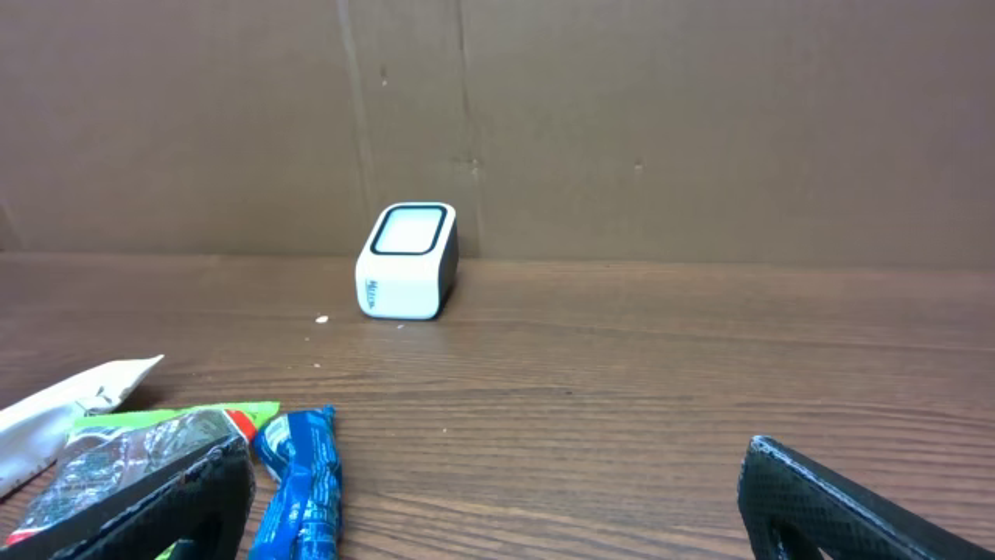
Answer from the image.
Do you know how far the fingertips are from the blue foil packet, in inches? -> It's 9.9 in.
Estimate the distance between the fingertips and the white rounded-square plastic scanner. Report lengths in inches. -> About 17.3 in straight-line.
